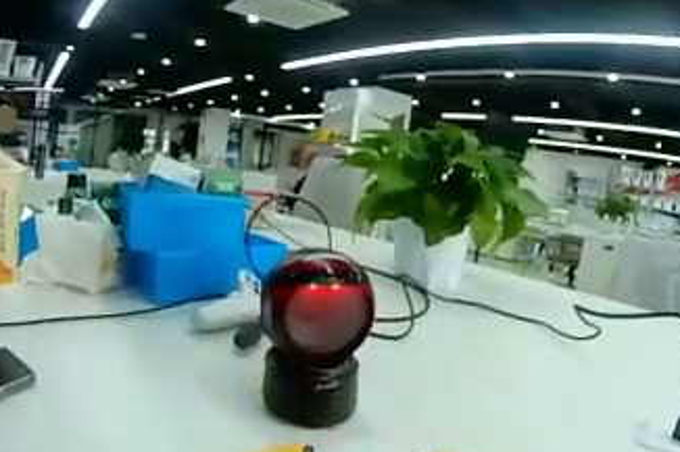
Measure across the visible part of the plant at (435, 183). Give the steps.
Actual size ≈ 34.2 cm
Edge pixels: (351, 154), (531, 216)
Size in pixels = √((531 - 351)² + (216 - 154)²) = 190 px
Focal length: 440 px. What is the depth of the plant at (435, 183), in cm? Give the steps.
Distance = focal length × actual size / size in pixels = 440 × 34.2 / 190 = 79.2 cm
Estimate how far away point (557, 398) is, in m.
0.414
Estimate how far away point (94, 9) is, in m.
3.650
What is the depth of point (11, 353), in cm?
29.5
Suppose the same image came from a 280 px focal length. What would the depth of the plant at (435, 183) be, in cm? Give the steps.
Distance = focal length × actual size / size in pixels = 280 × 34.2 / 190 = 50.4 cm
